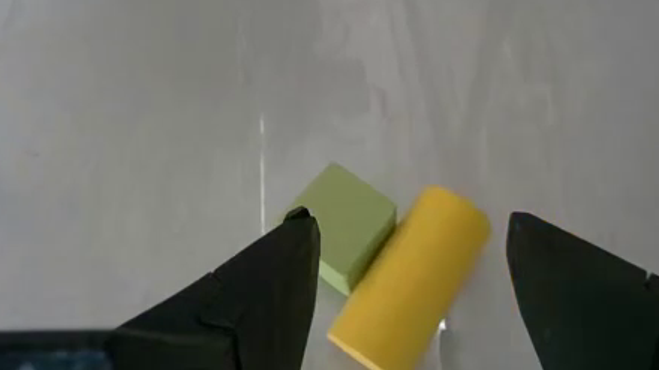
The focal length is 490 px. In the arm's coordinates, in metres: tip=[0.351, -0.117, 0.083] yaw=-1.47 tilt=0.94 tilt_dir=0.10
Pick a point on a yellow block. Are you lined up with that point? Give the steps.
Yellow block: pixel (402, 298)
Going straight down, the gripper lands at: (402, 298)
Offset right in the image ≈ 0.000 m
Offset up in the image ≈ 0.000 m
Image right, in the arm's axes = (cos(yaw), sin(yaw)) = (cos(-1.47), sin(-1.47)) = (0.101, -0.995)
Image up, in the arm's axes = (-sin(yaw), cos(yaw)) = (0.995, 0.101)
Move = offset right × image right + offset up × image up = 0.000 × (0.101, -0.995) + 0.000 × (0.995, 0.101) = (0.000, 0.000) m
New position = tip + move = (0.351, -0.117) + (0.000, 0.000) = (0.351, -0.117) m
Length of the move = √(0.000² + 0.000²) = 0.000 m
Lined up (within 0.02 m)? 0.000 < 0.02, so yes
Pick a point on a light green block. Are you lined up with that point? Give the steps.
Light green block: pixel (352, 208)
Going straight down, the gripper lands at: (402, 298)
Offset right in the image ≈ -0.016 m
Offset up in the image ≈ 0.029 m
Image right, in the arm's axes = (cos(yaw), sin(yaw)) = (cos(-1.47), sin(-1.47)) = (0.101, -0.995)
Image up, in the arm's axes = (-sin(yaw), cos(yaw)) = (0.995, 0.101)
Move = offset right × image right + offset up × image up = -0.016 × (0.101, -0.995) + 0.029 × (0.995, 0.101) = (0.027, 0.019) m
New position = tip + move = (0.351, -0.117) + (0.027, 0.019) = (0.378, -0.098) m
Length of the move = √(0.027² + 0.019²) = 0.033 m
Lined up (within 0.02 m)? 0.033 ≥ 0.02, so no
